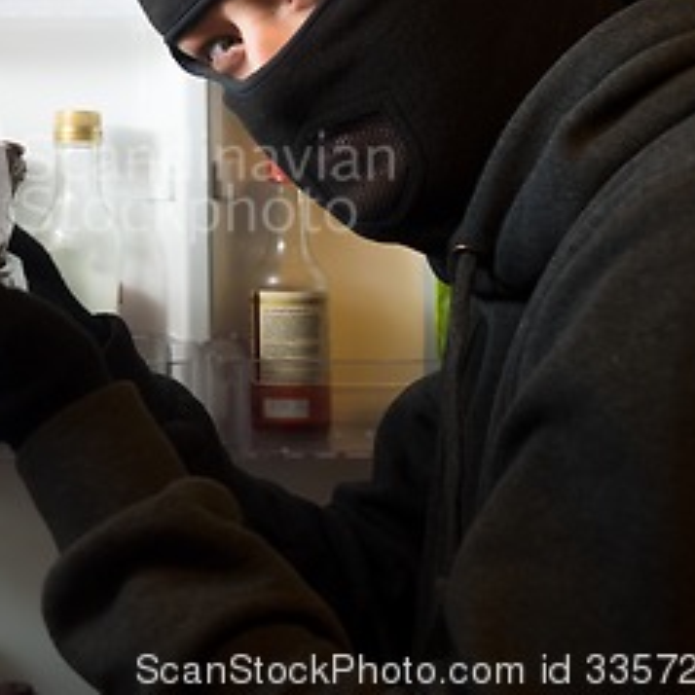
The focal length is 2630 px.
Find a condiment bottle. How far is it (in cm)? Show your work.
Location: (287, 319)
Endpoints: (273, 162), (293, 430)
Apparent size = √((293 − 273)² + (430 − 162)²) = 269 px
True size ≈ 19.1 cm
Distance = focal length × true size ÷ apparent size = 2630 × 19.1 ÷ 269 = 186.7 cm
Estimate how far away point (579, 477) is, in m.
1.218
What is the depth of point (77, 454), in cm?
139.8
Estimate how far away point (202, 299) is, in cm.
191.7
